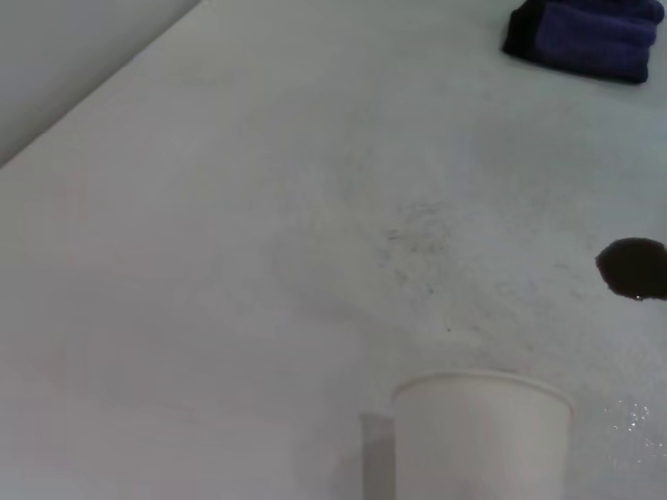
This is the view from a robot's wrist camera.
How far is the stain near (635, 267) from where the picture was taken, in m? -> 0.367 m
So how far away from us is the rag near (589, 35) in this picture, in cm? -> 47.4 cm
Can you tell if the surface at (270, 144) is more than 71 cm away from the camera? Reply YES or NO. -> NO
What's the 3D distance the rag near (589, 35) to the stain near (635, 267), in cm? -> 20.1 cm
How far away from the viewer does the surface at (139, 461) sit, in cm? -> 29.4 cm
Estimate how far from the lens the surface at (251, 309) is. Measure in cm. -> 34.8 cm
